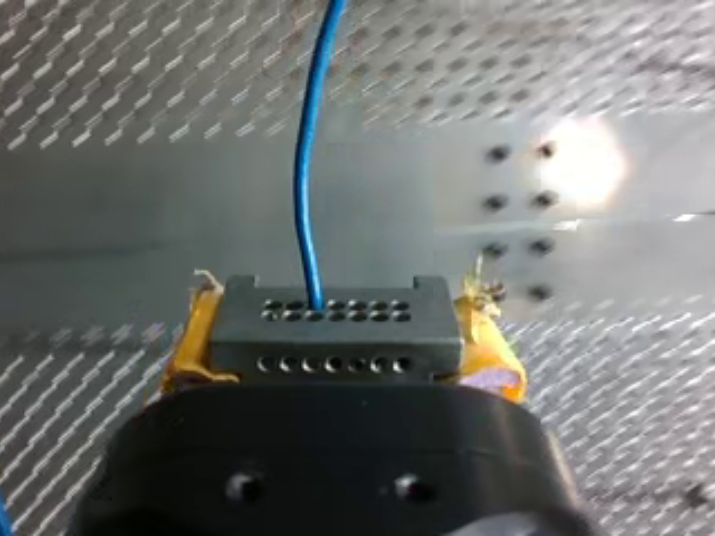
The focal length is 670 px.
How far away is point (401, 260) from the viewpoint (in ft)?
1.511

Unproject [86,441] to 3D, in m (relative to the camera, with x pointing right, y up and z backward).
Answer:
(-0.194, -0.124, -0.474)

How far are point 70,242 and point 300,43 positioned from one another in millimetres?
201

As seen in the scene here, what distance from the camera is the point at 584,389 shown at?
48.5 cm

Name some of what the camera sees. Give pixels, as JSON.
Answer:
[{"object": "connector", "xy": [329, 320]}]

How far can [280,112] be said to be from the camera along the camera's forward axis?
43.8 cm

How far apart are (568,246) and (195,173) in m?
0.256

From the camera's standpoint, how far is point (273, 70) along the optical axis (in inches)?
17.06

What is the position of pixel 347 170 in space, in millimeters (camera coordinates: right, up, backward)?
(-7, 64, -447)

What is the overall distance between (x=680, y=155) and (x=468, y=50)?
0.517 feet

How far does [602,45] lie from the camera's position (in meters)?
0.438

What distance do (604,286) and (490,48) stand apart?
17.9 cm

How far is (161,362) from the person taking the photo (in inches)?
18.37

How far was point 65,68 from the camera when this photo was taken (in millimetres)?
427

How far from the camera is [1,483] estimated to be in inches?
18.76
